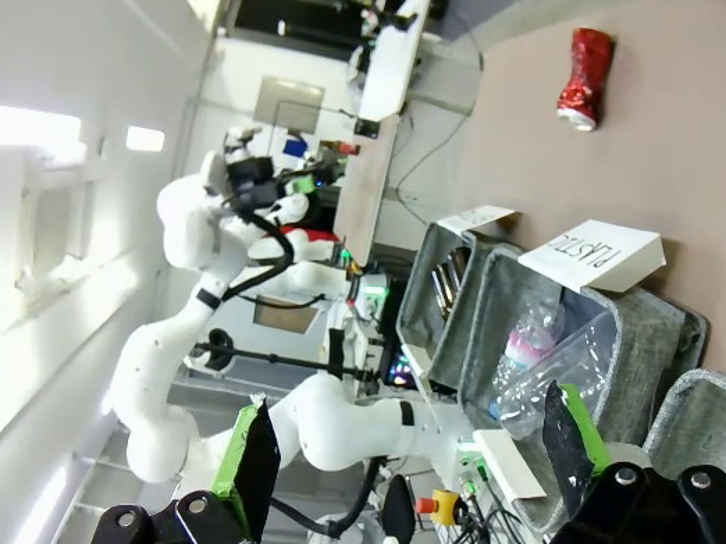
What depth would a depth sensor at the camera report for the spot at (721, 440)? 10.4 inches
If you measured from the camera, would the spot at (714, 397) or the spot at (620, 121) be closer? the spot at (714, 397)
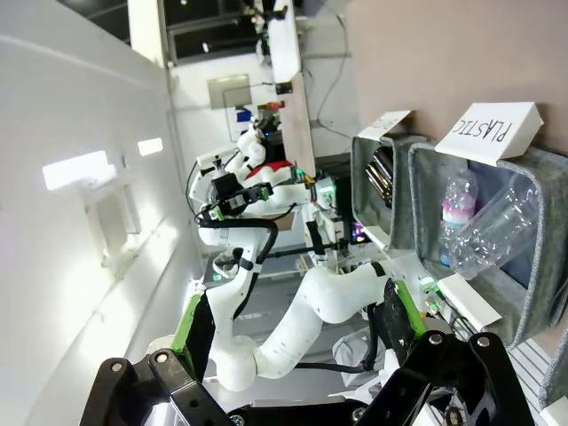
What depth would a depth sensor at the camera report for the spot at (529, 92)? 9.9 inches
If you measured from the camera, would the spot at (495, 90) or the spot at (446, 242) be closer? the spot at (495, 90)
